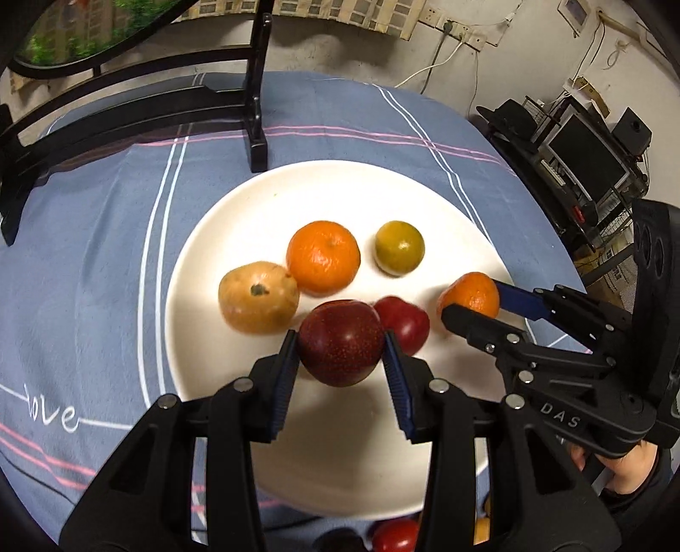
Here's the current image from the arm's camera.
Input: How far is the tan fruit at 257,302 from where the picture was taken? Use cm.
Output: 13.0
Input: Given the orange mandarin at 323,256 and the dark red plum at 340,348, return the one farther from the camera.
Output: orange mandarin
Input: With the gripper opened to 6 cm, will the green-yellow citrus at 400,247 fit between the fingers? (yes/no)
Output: yes
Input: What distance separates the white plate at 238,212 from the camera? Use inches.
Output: 6.4
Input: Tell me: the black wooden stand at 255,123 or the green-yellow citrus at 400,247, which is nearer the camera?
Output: green-yellow citrus
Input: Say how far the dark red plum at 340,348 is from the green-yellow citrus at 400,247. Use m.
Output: 0.089
